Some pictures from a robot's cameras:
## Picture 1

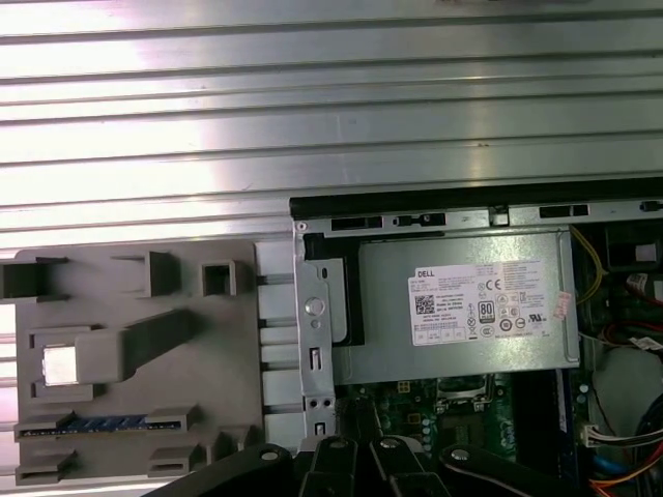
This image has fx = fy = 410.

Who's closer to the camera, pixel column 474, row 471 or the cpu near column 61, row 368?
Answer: Pixel column 474, row 471 is nearer the lens.
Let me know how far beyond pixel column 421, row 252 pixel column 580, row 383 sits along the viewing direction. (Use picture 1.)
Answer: 0.139 m, approximately.
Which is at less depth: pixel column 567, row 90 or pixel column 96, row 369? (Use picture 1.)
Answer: Pixel column 96, row 369 is closer.
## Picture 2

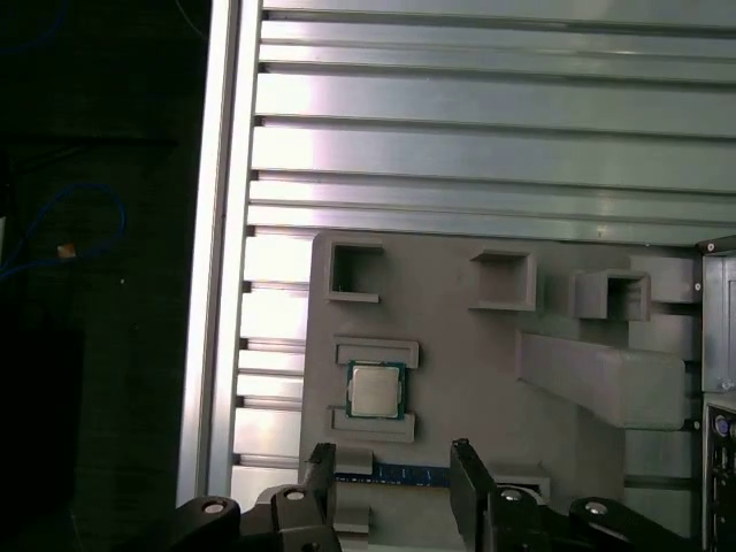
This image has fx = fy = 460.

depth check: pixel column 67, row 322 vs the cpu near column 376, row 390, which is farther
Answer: Pixel column 67, row 322 is the more distant one.
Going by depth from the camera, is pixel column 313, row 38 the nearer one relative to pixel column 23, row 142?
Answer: Yes
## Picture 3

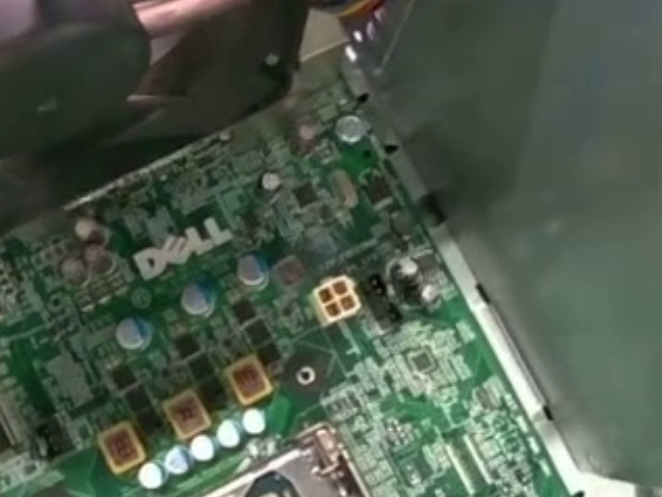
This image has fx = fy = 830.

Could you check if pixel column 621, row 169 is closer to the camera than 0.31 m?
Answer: Yes
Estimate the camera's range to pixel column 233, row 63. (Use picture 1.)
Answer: Maybe 0.390 m.
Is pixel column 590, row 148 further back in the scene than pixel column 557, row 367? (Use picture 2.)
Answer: Yes
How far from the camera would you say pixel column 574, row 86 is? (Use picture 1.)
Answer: Somewhere near 0.396 m.
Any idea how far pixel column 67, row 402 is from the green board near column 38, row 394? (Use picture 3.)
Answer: About 0.008 m apart.
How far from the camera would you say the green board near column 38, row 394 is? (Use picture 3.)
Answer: It's roughly 0.213 m from the lens.
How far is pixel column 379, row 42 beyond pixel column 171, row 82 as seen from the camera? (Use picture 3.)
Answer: It's 0.057 m deeper.
